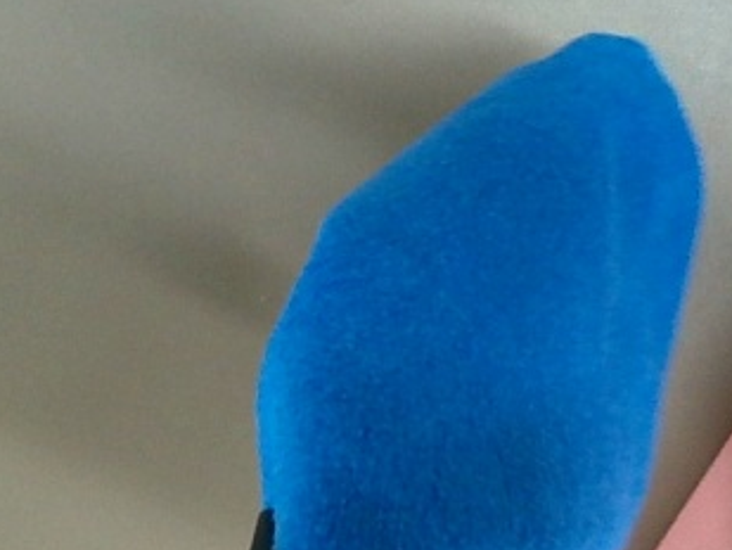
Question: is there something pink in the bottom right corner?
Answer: Yes, a bit of something pink shows in that corner.

Question: Determine whether the cloth seen at (489, 337) is positioned at a distance of less than 30 centimeters from the camera. Yes or no?
Answer: yes

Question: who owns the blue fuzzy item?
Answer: Can't tell who owns it from the photo.

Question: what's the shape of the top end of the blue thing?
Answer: It narrows to a rounded tip.

Question: Who is nearer to the camera, the spot at (195, 15) or the spot at (290, 373)?
Answer: It looks like the spot at (290, 373) is nearer.

Question: What is the distance between the camera and the spot at (392, 264) in cm?
Answer: Roughly 14.7 centimeters.

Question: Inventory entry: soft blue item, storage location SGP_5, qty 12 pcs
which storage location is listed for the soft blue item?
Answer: The listed storage location is SGP_5.

